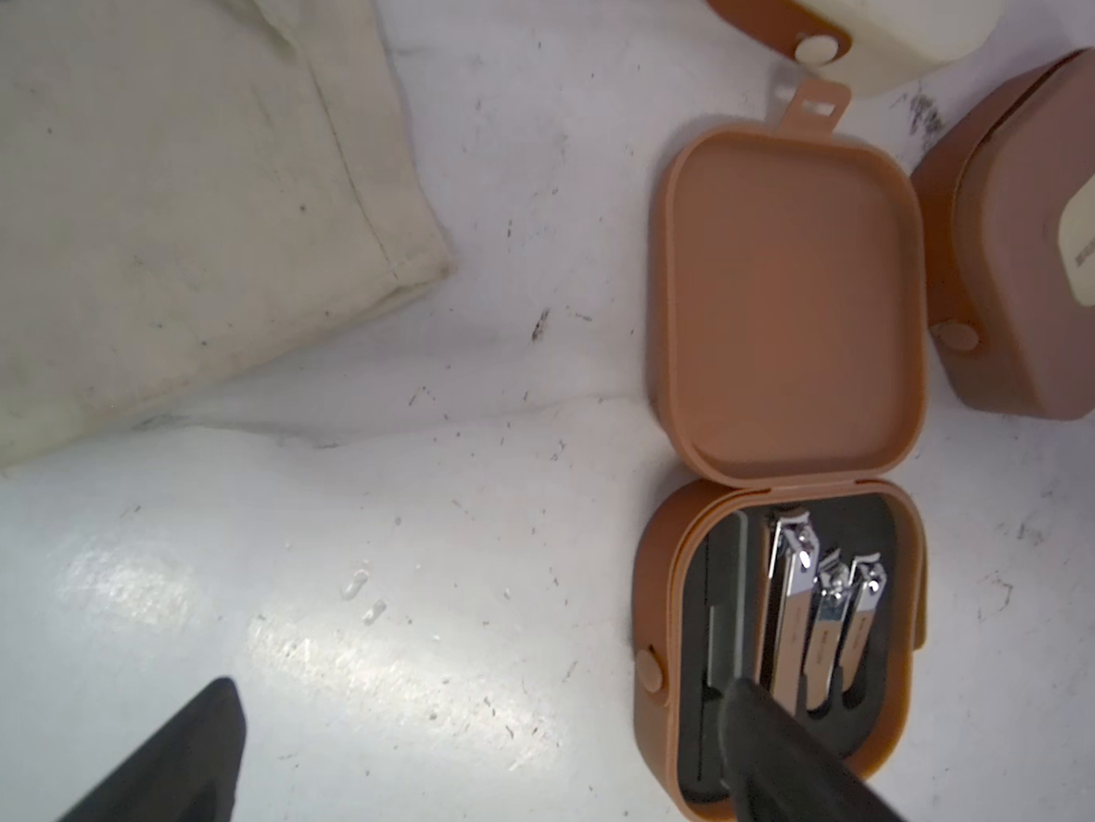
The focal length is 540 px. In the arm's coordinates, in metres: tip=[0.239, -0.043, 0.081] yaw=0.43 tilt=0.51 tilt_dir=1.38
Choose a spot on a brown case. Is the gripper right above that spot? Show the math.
Brown case: at (1053, 185)
Where the gripper would land: (422, 576)
Gap right in the image ≈ 0.214 m
Gap up in the image ≈ 0.115 m
Image right, in the arm's axes = (cos(yaw), sin(yaw)) = (cos(0.43), sin(0.43)) = (0.909, 0.417)
Image up, in the arm's axes = (-sin(yaw), cos(yaw)) = (-0.417, 0.909)
Move = gap right * image right + gap up * image up = 0.214 * (0.909, 0.417) + 0.115 * (-0.417, 0.909) = (0.147, 0.194) m
New position = tip + move = (0.239, -0.043) + (0.147, 0.194) = (0.386, 0.151) m
Length of the move = sqrt(0.147^2 + 0.194^2) = 0.243 m
Lined up (within 0.02 m)? 0.243 >= 0.02, so no
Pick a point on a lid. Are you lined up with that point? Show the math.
Lid: at (789, 238)
Where the gripper would land: (422, 576)
Gap right in the image ≈ 0.126 m
Gap up in the image ≈ 0.099 m
Image right, in the arm's axes = (cos(yaw), sin(yaw)) = (cos(0.43), sin(0.43)) = (0.909, 0.417)
Image up, in the arm's axes = (-sin(yaw), cos(yaw)) = (-0.417, 0.909)
Move = gap right * image right + gap up * image up = 0.126 * (0.909, 0.417) + 0.099 * (-0.417, 0.909) = (0.073, 0.143) m
New position = tip + move = (0.239, -0.043) + (0.073, 0.143) = (0.312, 0.100) m
Length of the move = sqrt(0.073^2 + 0.143^2) = 0.161 m
Lined up (within 0.02 m)? 0.161 >= 0.02, so no
